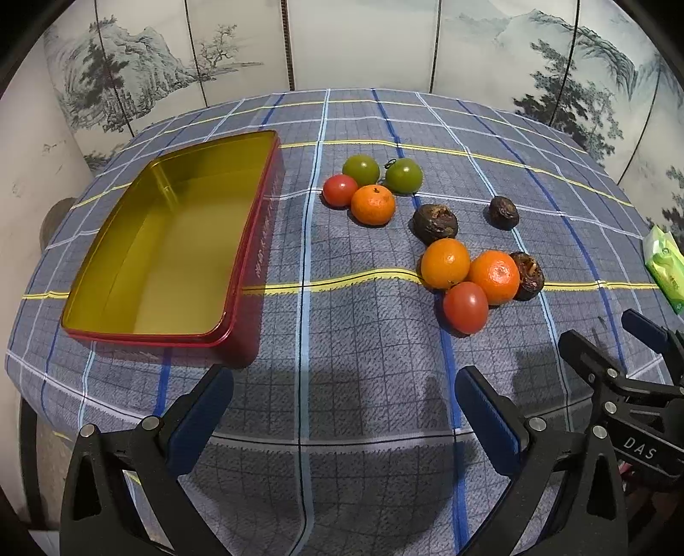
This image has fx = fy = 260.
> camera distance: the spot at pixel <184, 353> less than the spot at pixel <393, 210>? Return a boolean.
true
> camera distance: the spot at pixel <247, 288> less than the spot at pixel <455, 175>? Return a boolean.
true
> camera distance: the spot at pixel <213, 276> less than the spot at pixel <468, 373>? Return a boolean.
false
